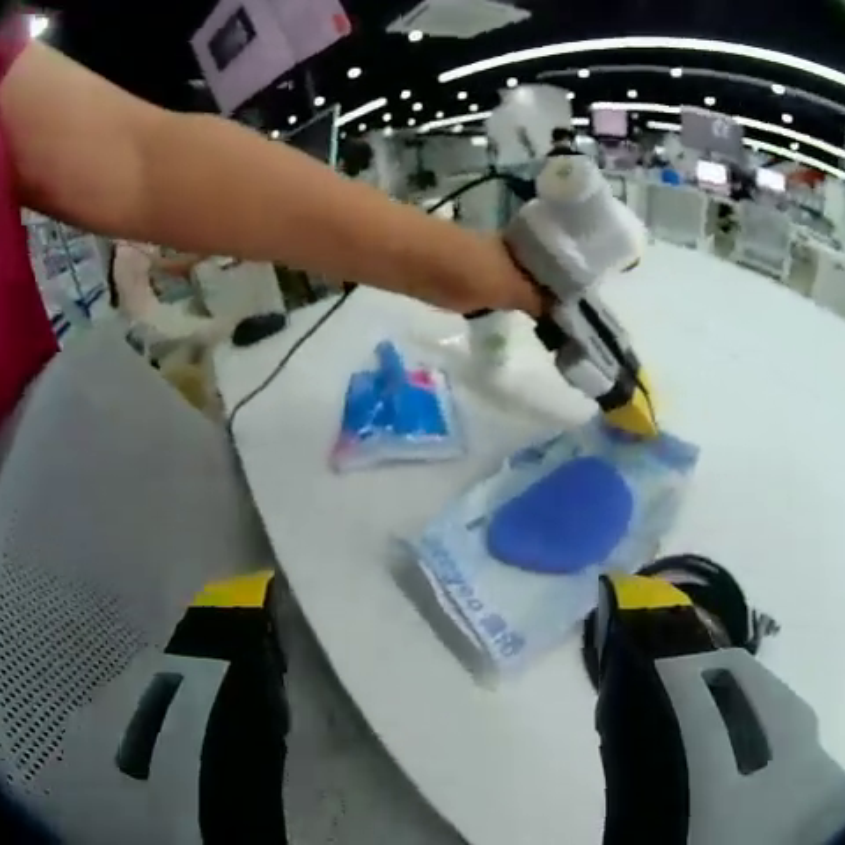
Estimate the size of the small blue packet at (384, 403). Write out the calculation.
Actual span ~ 10.4 cm
Edge pixels: (344, 408), (452, 397)
Span in pixels = sqrt((452 - 344)**2 + (408 - 397)**2) = 109 px
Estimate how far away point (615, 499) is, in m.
0.231
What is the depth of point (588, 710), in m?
0.138
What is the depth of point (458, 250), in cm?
20.1
